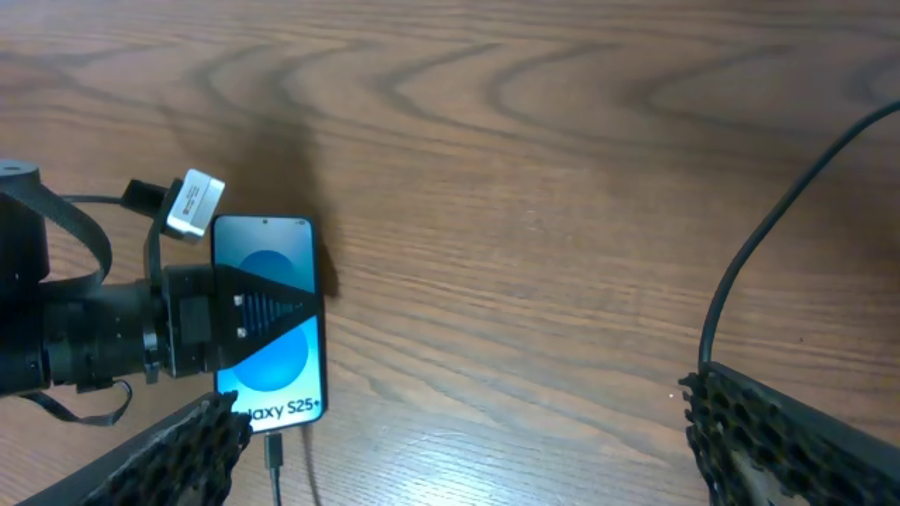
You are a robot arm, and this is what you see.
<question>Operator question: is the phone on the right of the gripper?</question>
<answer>no</answer>
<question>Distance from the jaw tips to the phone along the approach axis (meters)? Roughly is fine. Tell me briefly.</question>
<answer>The phone: 0.24 metres.</answer>
